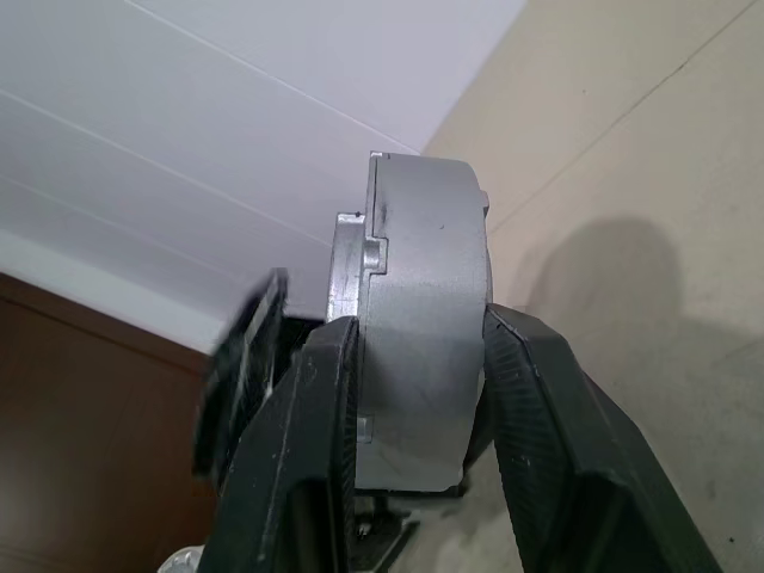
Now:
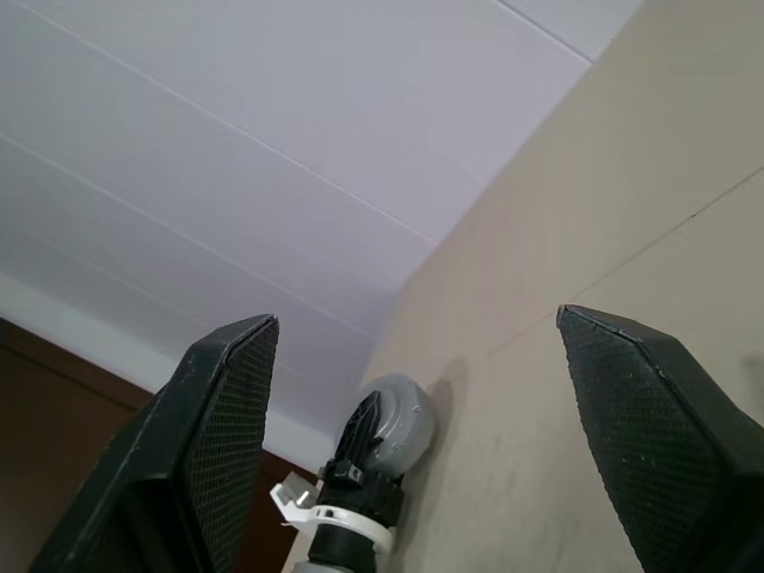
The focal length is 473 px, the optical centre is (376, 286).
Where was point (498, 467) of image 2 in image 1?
hidden
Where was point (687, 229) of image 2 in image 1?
[672, 95]
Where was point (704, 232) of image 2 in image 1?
[691, 94]
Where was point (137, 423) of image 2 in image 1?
on the gripper
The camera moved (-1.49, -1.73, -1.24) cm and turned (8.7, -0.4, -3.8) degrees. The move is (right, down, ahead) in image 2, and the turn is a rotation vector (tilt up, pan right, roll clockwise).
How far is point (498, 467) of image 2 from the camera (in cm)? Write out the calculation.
In image 1: hidden, so can't triangulate
Estimated depth ≈ 29.3 cm
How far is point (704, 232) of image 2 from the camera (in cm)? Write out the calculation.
In image 1: (691, 94)
Lens distortion: small
Without the rotation = (691, 94) rotated by (-8.7, 0.4, 3.8) degrees = (691, 193)
Parallax in y = 193 - 232 = -39 px
Pixels from centre = 193 - 286 = -93 px
Depth = (focal length · move down - pixels from centre · move ahead) / parallax = (473 · (-1.73) - (-93) · (-1.24)) / (-39) = (-818.29 - 115.32) / (-39) = -933.61 / (-39) = 23.9 cm
